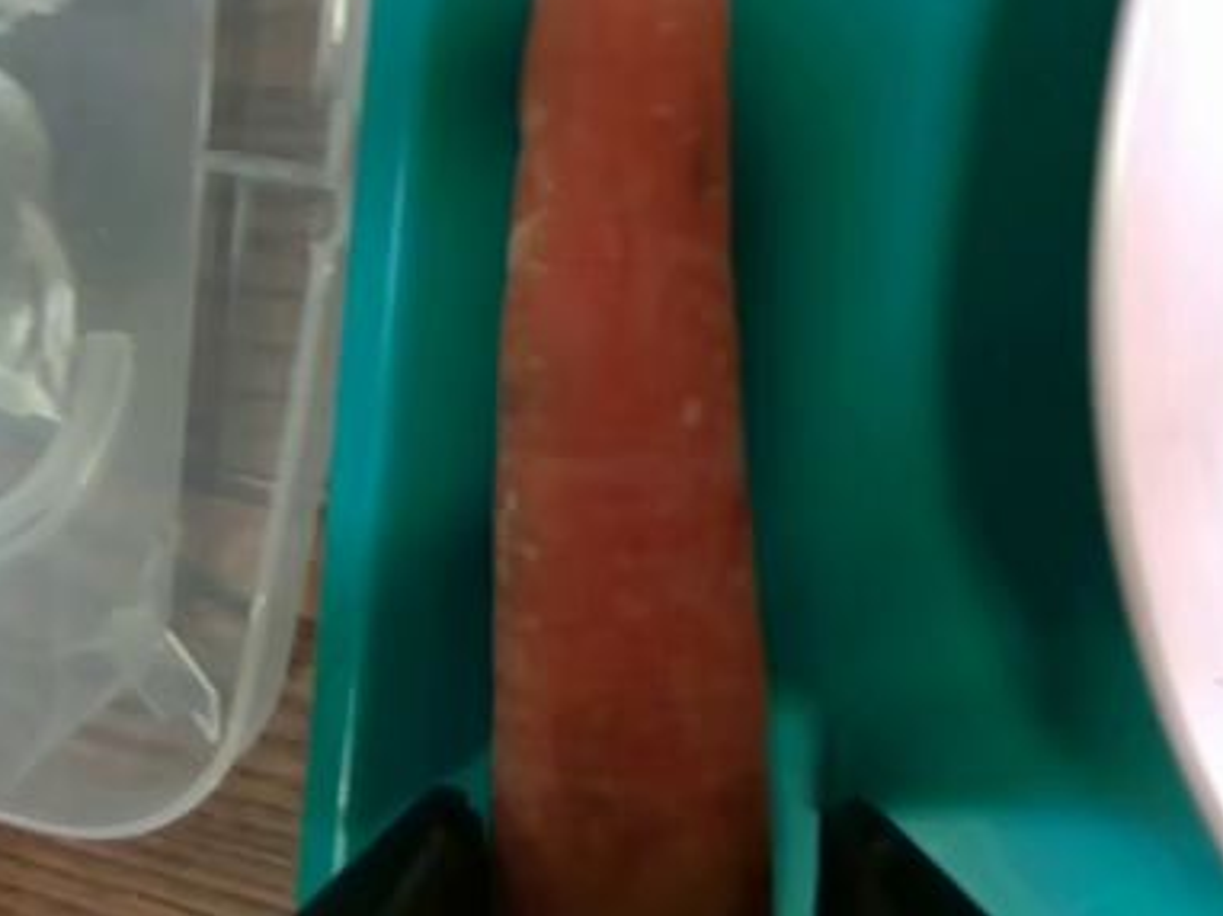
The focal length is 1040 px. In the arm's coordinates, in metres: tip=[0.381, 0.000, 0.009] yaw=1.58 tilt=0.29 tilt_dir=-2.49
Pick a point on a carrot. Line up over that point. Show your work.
Carrot: at (632, 811)
Going straight down, the gripper lands at: (641, 841)
Error right in the picture: about 0.002 m
Error up in the picture: about 0.013 m
Picture right, in the arm's axes = (cos(yaw), sin(yaw)) = (cos(1.58), sin(1.58)) = (-0.009, 1.000)
Picture up, in the arm's axes = (-sin(yaw), cos(yaw)) = (-1.000, -0.009)
Move = error right * picture right + error up * picture up = 0.002 * (-0.009, 1.000) + 0.013 * (-1.000, -0.009) = (-0.013, 0.002) m
Target = tip + move = (0.381, 0.000) + (-0.013, 0.002) = (0.368, 0.002) m
Distance to move = sqrt((-0.013)^2 + 0.002^2) = 0.013 m
Lined up already (within 0.02 m)? 0.013 < 0.02, so yes
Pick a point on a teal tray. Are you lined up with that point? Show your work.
Teal tray: at (923, 1)
Going straight down, the gripper lands at: (641, 841)
Error right in the picture: about 0.021 m
Error up in the picture: about 0.073 m
Picture right, in the arm's axes = (cos(yaw), sin(yaw)) = (cos(1.58), sin(1.58)) = (-0.009, 1.000)
Picture up, in the arm's axes = (-sin(yaw), cos(yaw)) = (-1.000, -0.009)
Move = error right * picture right + error up * picture up = 0.021 * (-0.009, 1.000) + 0.073 * (-1.000, -0.009) = (-0.073, 0.020) m
Target = tip + move = (0.381, 0.000) + (-0.073, 0.020) = (0.308, 0.020) m
Distance to move = sqrt((-0.073)^2 + 0.020^2) = 0.076 m
Lined up (within 0.02 m)? 0.076 >= 0.02, so no
